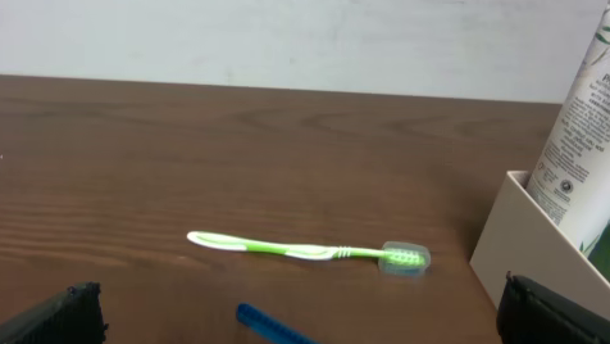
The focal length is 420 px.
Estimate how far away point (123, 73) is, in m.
0.600
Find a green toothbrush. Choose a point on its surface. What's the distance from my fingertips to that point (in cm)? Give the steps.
Where the fingertips would meet: pixel (288, 301), depth ≈ 9.5 cm
Green toothbrush: pixel (405, 259), depth ≈ 31.4 cm
Forward = object depth - fingertip depth = 31.4 - 9.5 = 21.9 cm
Right of the fingertips ≈ 8.6 cm
Down from the fingertips ≈ 4.6 cm
Straight-line distance = sqrt(forward^2 + right^2 + down^2) = sqrt(21.9^2 + 8.6^2 + 4.6^2) = 24.0 cm
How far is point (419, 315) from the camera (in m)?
0.295
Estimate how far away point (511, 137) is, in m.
0.534
